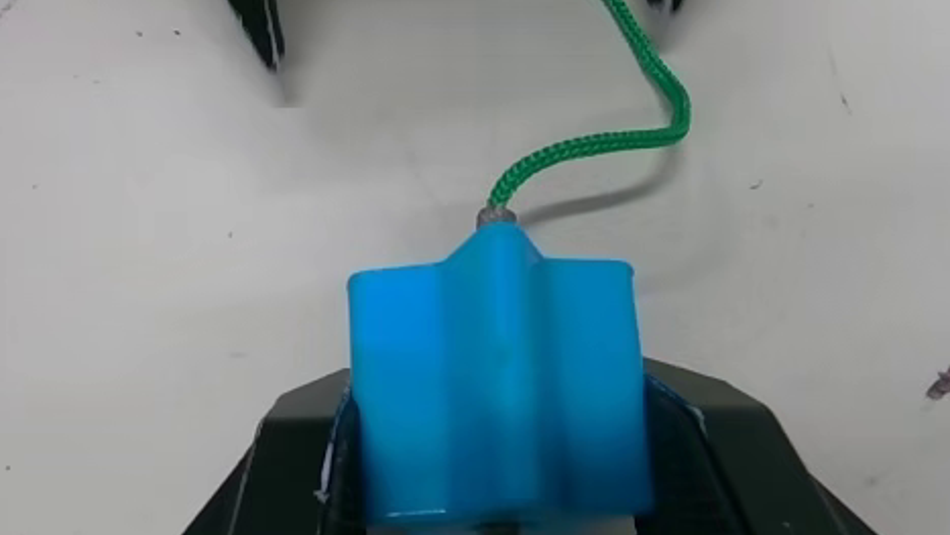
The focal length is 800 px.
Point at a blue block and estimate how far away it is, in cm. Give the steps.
Position in the image: (499, 391)
Endpoints: (486, 227), (507, 519)
Span in the image = √((507 − 486)² + (519 − 227)²) = 293 px
Real span ≈ 2.9 cm
Distance = focal length × real span / span in the image = 800 × 2.9 / 293 = 7.9 cm
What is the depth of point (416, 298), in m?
0.087
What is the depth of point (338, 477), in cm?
7.2
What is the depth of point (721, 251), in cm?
11.1
